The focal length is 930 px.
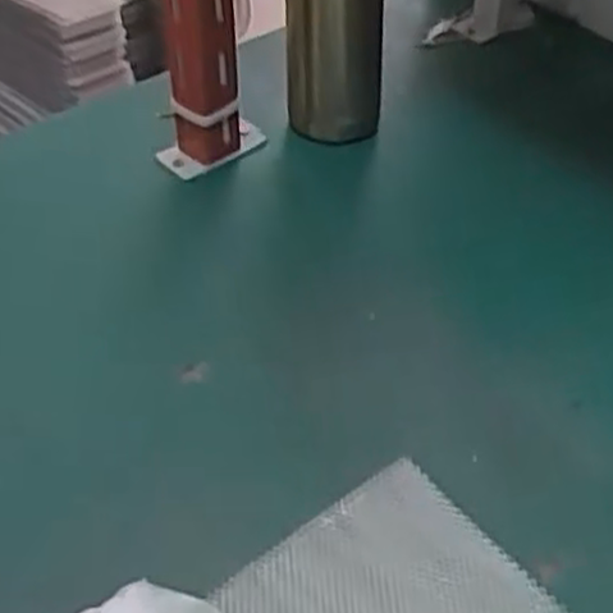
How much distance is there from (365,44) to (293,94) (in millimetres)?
73

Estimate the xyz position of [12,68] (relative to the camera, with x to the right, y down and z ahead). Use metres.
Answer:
(-0.345, -0.280, 1.110)

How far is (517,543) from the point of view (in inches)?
18.65

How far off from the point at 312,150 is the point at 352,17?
0.111 metres

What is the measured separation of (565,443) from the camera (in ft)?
1.681

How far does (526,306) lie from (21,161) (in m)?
0.382

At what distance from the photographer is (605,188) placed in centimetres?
69.2

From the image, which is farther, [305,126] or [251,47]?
[251,47]

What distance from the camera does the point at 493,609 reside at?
44.0 cm

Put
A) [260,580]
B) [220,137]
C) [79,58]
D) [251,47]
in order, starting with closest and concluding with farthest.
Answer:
[260,580], [220,137], [251,47], [79,58]

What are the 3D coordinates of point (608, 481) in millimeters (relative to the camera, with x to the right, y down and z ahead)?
(161, 94, 494)

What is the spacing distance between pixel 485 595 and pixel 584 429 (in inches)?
4.73

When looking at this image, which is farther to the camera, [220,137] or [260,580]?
[220,137]

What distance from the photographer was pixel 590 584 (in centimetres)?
46.4

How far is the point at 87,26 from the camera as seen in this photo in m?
1.023

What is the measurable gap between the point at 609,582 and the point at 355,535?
12.9 centimetres

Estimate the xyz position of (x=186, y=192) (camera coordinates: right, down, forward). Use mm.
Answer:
(-88, -85, 695)

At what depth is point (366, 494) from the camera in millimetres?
487

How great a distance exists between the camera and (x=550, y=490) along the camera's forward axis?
1.619 feet

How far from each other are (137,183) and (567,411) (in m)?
0.357

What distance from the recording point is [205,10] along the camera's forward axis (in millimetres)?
620

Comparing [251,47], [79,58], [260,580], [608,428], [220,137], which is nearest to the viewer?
[260,580]

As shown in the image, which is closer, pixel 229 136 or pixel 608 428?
pixel 608 428
